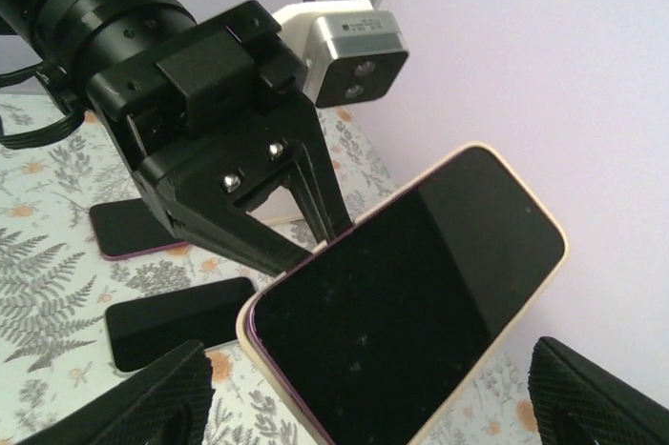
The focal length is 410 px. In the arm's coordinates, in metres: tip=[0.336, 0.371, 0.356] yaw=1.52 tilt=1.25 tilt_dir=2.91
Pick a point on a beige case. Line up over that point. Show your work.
Beige case: at (264, 364)
Where the gripper would land: (301, 423)
Error right in the image ≈ -0.015 m
Error up in the image ≈ 0.014 m
Image right, in the arm's axes = (cos(yaw), sin(yaw)) = (cos(1.52), sin(1.52)) = (0.051, 0.999)
Image up, in the arm's axes = (-sin(yaw), cos(yaw)) = (-0.999, 0.051)
Move = error right * image right + error up * image up = -0.015 * (0.051, 0.999) + 0.014 * (-0.999, 0.051) = (-0.015, -0.014) m
Target = tip + move = (0.336, 0.371) + (-0.015, -0.014) = (0.321, 0.357) m
Distance to move = sqrt((-0.015)^2 + (-0.014)^2) = 0.021 m
Lined up to begin with (within 0.02 m)? 0.021 >= 0.02, so no
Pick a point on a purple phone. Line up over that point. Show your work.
Purple phone: at (133, 235)
Where the gripper would land: (301, 423)
Error right in the image ≈ -0.120 m
Error up in the image ≈ 0.244 m
Image right, in the arm's axes = (cos(yaw), sin(yaw)) = (cos(1.52), sin(1.52)) = (0.051, 0.999)
Image up, in the arm's axes = (-sin(yaw), cos(yaw)) = (-0.999, 0.051)
Move = error right * image right + error up * image up = -0.120 * (0.051, 0.999) + 0.244 * (-0.999, 0.051) = (-0.250, -0.107) m
Target = tip + move = (0.336, 0.371) + (-0.250, -0.107) = (0.086, 0.264) m
Distance to move = sqrt((-0.250)^2 + (-0.107)^2) = 0.272 m
Lined up to begin with (within 0.02 m)? 0.272 >= 0.02, so no
